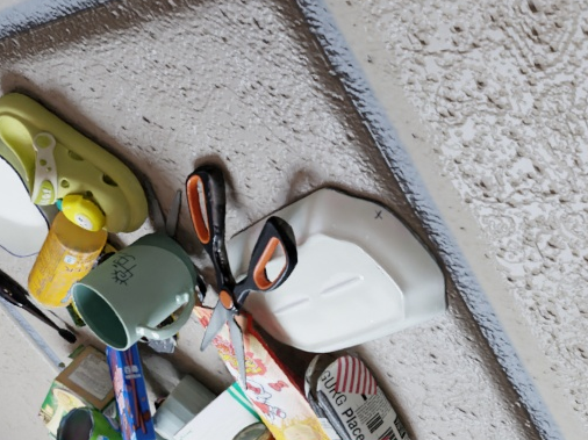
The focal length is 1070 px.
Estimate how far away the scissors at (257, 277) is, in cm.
100.4
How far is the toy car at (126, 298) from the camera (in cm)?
121.6
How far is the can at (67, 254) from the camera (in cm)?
116.0
